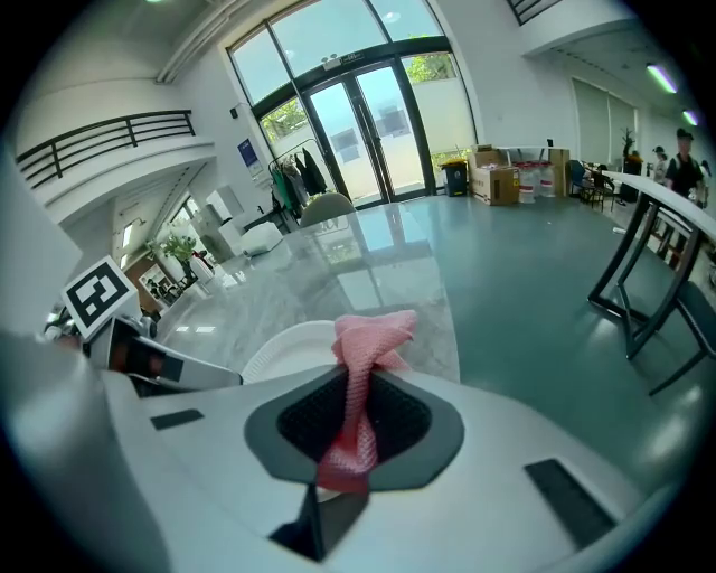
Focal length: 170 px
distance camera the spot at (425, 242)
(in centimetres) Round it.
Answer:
approximately 24 centimetres
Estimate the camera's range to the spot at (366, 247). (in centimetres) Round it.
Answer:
approximately 29 centimetres
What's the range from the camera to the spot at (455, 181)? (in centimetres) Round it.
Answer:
approximately 240 centimetres
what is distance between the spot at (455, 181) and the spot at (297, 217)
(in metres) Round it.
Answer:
approximately 2.88 metres
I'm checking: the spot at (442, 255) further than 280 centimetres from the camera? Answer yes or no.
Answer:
no
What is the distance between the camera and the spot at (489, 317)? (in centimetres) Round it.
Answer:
approximately 88 centimetres
